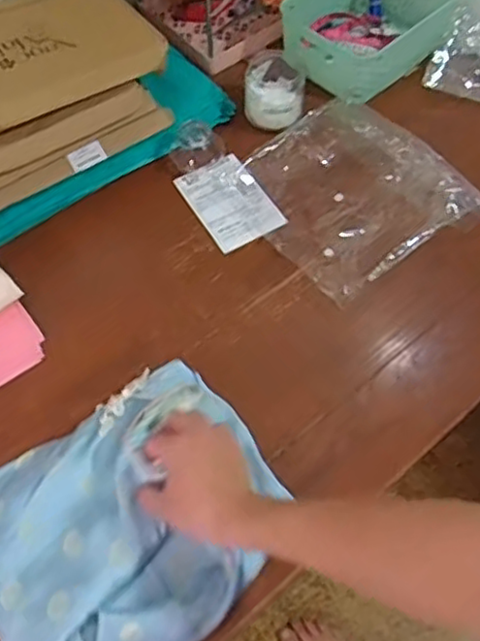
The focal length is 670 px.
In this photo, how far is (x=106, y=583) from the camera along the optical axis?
0.669 m

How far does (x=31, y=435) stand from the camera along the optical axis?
2.533 ft

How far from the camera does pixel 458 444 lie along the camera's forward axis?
1.503m

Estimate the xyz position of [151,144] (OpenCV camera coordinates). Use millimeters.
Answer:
(-130, -259, 953)

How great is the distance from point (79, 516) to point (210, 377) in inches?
8.22

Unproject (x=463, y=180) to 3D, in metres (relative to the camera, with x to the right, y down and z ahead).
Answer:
(0.306, -0.192, 0.896)

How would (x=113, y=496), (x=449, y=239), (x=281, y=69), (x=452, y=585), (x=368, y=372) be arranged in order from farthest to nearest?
1. (x=281, y=69)
2. (x=449, y=239)
3. (x=368, y=372)
4. (x=113, y=496)
5. (x=452, y=585)

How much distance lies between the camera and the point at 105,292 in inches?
33.84

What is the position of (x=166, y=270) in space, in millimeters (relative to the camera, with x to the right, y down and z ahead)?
(-97, -68, 878)

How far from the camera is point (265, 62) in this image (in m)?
1.007

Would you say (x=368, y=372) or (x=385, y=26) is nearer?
(x=368, y=372)

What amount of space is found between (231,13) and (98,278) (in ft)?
1.902

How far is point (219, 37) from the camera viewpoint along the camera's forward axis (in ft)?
3.626

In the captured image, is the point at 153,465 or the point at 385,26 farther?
the point at 385,26

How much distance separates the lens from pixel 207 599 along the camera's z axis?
672 mm

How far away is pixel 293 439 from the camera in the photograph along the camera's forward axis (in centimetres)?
75.8

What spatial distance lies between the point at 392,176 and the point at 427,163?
5.1cm

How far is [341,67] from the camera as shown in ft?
3.217

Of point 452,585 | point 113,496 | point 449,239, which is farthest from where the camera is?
point 449,239

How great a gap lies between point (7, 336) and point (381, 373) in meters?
0.447

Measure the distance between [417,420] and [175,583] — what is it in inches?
12.30

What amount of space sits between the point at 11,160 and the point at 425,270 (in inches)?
21.73

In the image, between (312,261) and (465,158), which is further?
(465,158)
